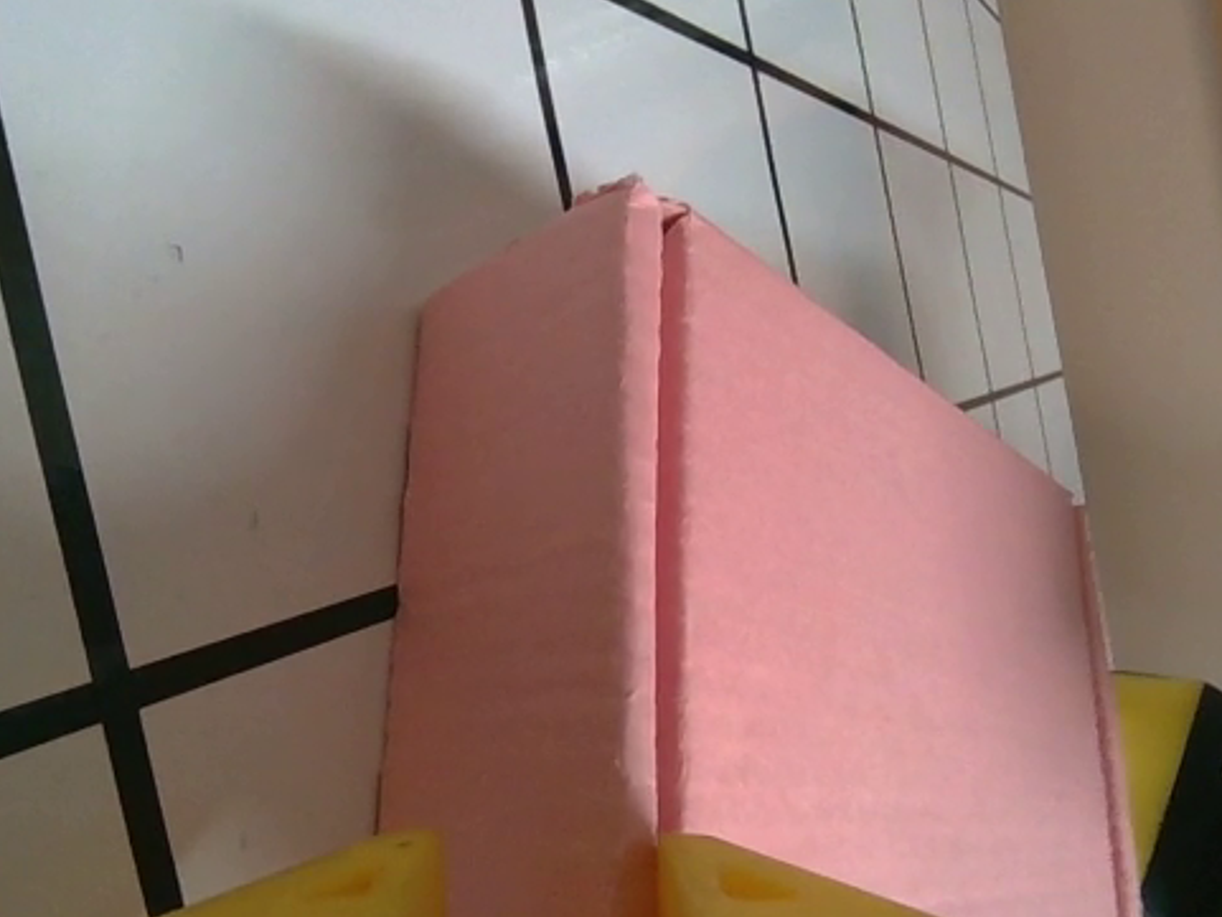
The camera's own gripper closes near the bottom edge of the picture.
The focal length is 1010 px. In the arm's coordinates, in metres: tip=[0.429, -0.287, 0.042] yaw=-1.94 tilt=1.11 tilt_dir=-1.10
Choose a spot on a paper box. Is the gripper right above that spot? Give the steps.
Paper box: at (844, 641)
Where the gripper would land: (546, 882)
Error right in the image ≈ 0.044 m
Error up in the image ≈ 0.027 m
Image right, in the arm's axes = (cos(yaw), sin(yaw)) = (cos(-1.94), sin(-1.94)) = (-0.361, -0.933)
Image up, in the arm's axes = (-sin(yaw), cos(yaw)) = (0.933, -0.361)
Move = error right × image right + error up × image up = 0.044 × (-0.361, -0.933) + 0.027 × (0.933, -0.361) = (0.009, -0.051) m
New position = tip + move = (0.429, -0.287) + (0.009, -0.051) = (0.438, -0.338) m
Length of the move = √(0.009² + (-0.051)²) = 0.052 m
Lined up (within 0.02 m)? 0.052 ≥ 0.02, so no
